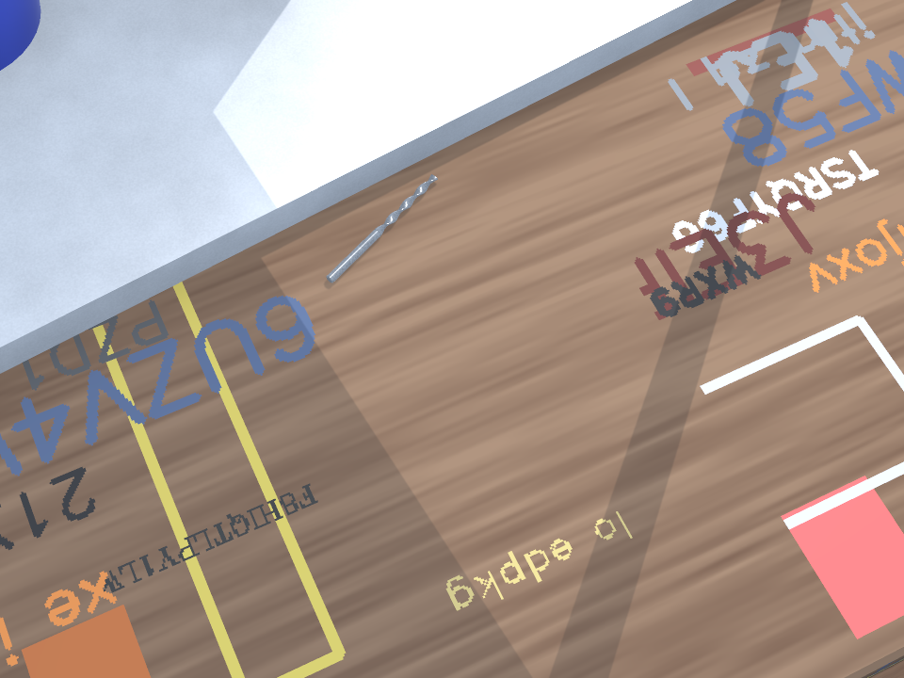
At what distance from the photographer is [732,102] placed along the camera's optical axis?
45.4 cm

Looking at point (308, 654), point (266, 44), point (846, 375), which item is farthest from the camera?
point (266, 44)

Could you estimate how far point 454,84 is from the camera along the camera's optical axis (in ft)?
1.437

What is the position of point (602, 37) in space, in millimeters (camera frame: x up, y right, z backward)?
(106, 53, -449)

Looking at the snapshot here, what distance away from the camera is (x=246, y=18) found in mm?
450

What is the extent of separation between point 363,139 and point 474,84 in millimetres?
44

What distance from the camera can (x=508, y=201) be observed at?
0.433 meters

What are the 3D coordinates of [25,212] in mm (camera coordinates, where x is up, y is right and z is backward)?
(41, -137, -412)

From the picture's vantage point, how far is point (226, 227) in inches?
16.17

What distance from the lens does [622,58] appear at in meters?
0.462

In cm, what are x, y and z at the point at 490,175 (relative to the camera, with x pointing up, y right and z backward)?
(5.6, 1.3, -43.8)

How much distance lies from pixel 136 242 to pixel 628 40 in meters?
0.186

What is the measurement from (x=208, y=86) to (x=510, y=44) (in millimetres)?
105

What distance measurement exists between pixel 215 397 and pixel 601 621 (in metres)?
0.136

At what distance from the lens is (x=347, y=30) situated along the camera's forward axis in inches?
17.63

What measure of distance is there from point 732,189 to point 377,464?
15.6cm

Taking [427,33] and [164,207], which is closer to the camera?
[164,207]

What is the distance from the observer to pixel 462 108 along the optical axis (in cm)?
43.4

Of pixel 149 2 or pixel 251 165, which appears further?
pixel 149 2

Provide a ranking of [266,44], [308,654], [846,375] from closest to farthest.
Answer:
[308,654]
[846,375]
[266,44]

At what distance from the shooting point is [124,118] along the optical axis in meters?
0.429

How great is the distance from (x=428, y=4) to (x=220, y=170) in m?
0.099
